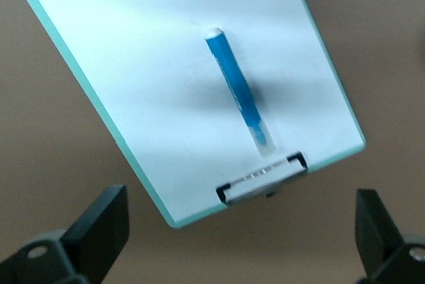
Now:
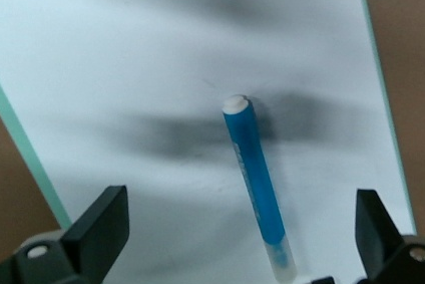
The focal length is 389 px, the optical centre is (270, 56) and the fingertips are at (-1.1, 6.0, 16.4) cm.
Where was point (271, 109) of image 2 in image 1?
[237, 35]
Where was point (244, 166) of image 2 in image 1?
[224, 73]
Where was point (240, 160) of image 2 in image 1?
[222, 70]
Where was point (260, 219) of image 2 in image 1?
[241, 110]
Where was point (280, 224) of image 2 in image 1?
[255, 111]
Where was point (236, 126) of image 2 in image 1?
[216, 48]
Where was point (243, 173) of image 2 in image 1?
[225, 79]
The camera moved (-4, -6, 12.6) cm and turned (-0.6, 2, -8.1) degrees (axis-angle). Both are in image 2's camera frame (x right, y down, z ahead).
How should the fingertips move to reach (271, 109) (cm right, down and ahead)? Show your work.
Same point in image 1: (237, 35)
Lens distortion: small
Corrected for the turn = (237, 35) rotated by (0.6, -2, 8.1) degrees = (227, 25)
Disparity in y = 25 - 109 = -84 px
Pixels from centre = 25 - 56 = -31 px
Depth = (focal length · move down - pixels from centre · move ahead) / disparity = (389 · (-6) - (-31) · 12.6) / (-84) = (-2334 - (-390.6)) / (-84) = -1943.4 / (-84) = 23.1 cm
Right of the camera = (x - centre x) · depth / focal length = (271 - 270) · 23.1 / 389 = 0.1 cm
Down from the camera = (y - centre y) · depth / focal length = (109 - 56) · 23.1 / 389 = 3.1 cm
Offset = (right, down, depth) - fingertips = (0.1, 3.1, 23.1) - (-1.1, 6.0, 16.4) = (1.2, -2.9, 6.7) cm
Is that point where the fingertips would close? no
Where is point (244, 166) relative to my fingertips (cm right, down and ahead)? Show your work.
Same point in image 1: (224, 73)
Lens distortion: small
Corrected for the turn = (224, 73) rotated by (0.6, -2, 8.1) degrees = (209, 61)
Disparity in y = 61 - 166 = -105 px
Pixels from centre = 61 - 56 = 5 px
Depth = (focal length · move down - pixels from centre · move ahead) / disparity = (389 · (-6) - 5 · 12.6) / (-105) = (-2334 - 63) / (-105) = -2397 / (-105) = 22.8 cm
Right of the camera = (x - centre x) · depth / focal length = (244 - 270) · 22.8 / 389 = -1.5 cm
Down from the camera = (y - centre y) · depth / focal length = (166 - 56) · 22.8 / 389 = 6.4 cm
Offset = (right, down, depth) - fingertips = (-1.5, 6.4, 22.8) - (-1.1, 6.0, 16.4) = (-0.4, 0.4, 6.4) cm
Is that point where the fingertips would close? no
